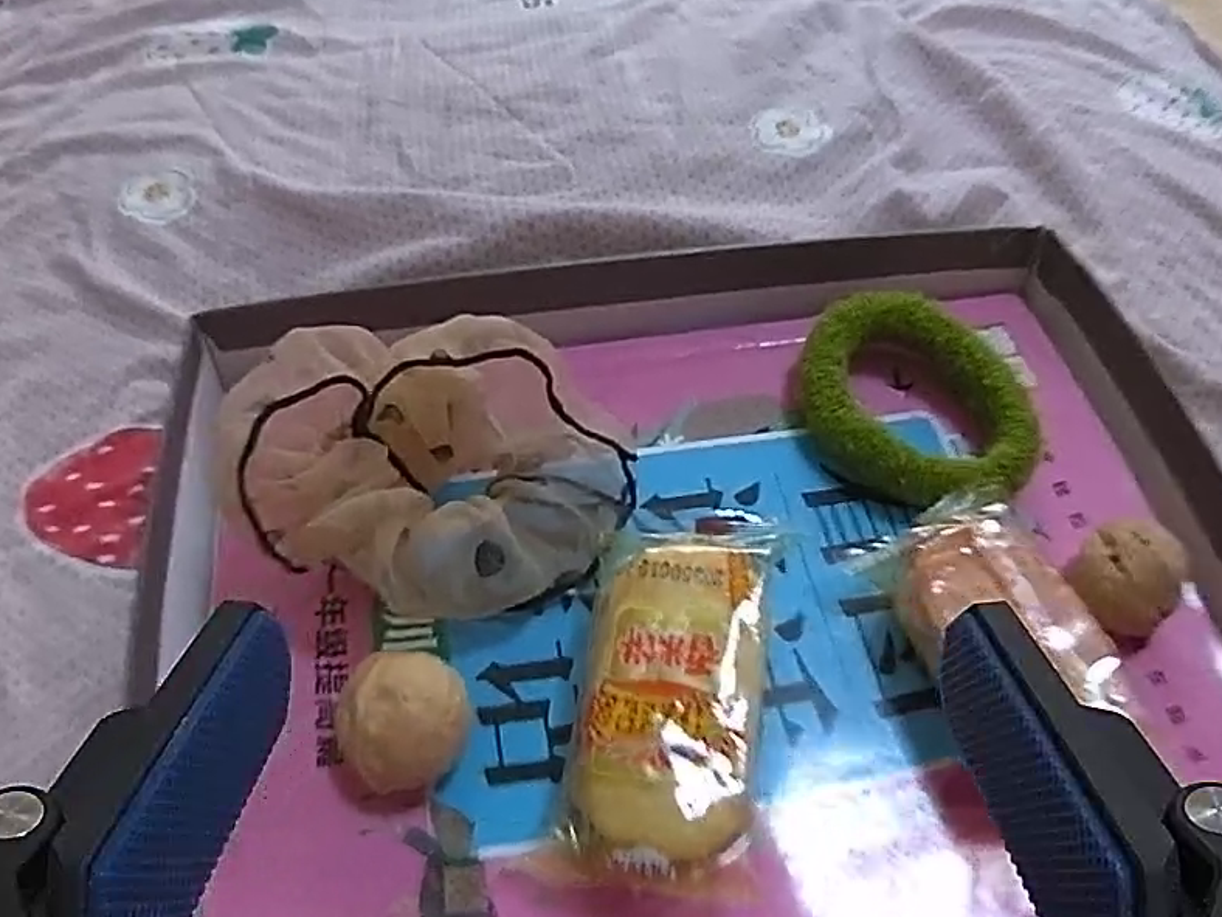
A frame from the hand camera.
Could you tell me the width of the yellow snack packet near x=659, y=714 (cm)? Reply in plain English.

To fit around the yellow snack packet near x=659, y=714, the fingers should spread 4.0cm.

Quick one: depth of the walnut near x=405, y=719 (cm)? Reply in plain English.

From where the picture was taken, the walnut near x=405, y=719 is about 20.3cm away.

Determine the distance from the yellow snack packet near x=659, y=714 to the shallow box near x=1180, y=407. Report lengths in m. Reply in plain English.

distance from the yellow snack packet near x=659, y=714 to the shallow box near x=1180, y=407 is roughly 0.193m

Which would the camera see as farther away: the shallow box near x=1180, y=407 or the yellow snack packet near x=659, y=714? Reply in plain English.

Of the shallow box near x=1180, y=407 and the yellow snack packet near x=659, y=714, the one farther from the camera is the shallow box.

